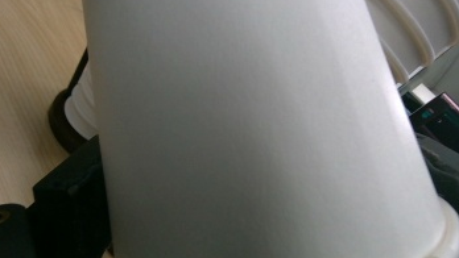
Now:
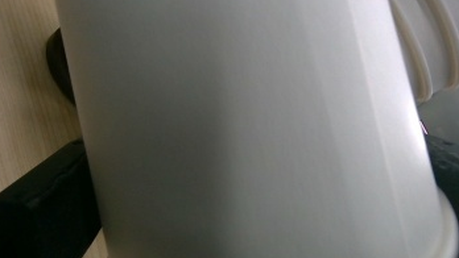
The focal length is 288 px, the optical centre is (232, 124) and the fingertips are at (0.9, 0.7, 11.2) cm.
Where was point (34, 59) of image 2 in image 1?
[39, 130]
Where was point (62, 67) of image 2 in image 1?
[65, 130]
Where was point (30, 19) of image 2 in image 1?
[30, 93]
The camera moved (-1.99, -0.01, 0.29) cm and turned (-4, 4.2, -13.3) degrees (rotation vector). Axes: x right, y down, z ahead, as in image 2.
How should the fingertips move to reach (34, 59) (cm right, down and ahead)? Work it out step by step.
In image 1: (39, 130)
Lens distortion: small
With the camera's turn undone = (39, 130) rotated by (4, -4.2, 13.3) degrees = (12, 60)
Disparity in x = 12 - 34 = -22 px
Pixels from centre = 12 - 232 = -220 px
Depth = (focal length * move right - pixels from centre * move ahead) / disparity = (288 * (-1.99) - (-220) * 0.29) / (-22) = (-573.12 - (-63.8)) / (-22) = -509.32 / (-22) = 23.2 cm
Right of the camera = (x - centre x) * depth / focal length = (34 - 232) * 23.2 / 288 = -15.9 cm
Down from the camera = (y - centre y) * depth / focal length = (59 - 124) * 23.2 / 288 = -5.2 cm
From the fingertips = (right, down, depth) - fingertips = (-15.9, -5.2, 23.2) - (0.9, 0.7, 11.2) = (-16.8, -5.9, 12.0) cm
If I closed now, would that point be between the fingertips? no
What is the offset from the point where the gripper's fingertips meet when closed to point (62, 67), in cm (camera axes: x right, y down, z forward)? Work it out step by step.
In image 1: (65, 130)
Lens distortion: small
With the camera's turn undone = (65, 130) rotated by (4, -4.2, 13.3) degrees = (40, 67)
Disparity in x = 40 - 62 = -22 px
Pixels from centre = 40 - 232 = -192 px
Depth = (focal length * move right - pixels from centre * move ahead) / disparity = (288 * (-1.99) - (-192) * 0.29) / (-22) = (-573.12 - (-55.68)) / (-22) = -517.44 / (-22) = 23.5 cm
Right of the camera = (x - centre x) * depth / focal length = (62 - 232) * 23.5 / 288 = -13.9 cm
Down from the camera = (y - centre y) * depth / focal length = (67 - 124) * 23.5 / 288 = -4.7 cm
From the fingertips = (right, down, depth) - fingertips = (-13.9, -4.7, 23.5) - (0.9, 0.7, 11.2) = (-14.8, -5.4, 12.3) cm
If I closed now, would that point be between the fingertips? no
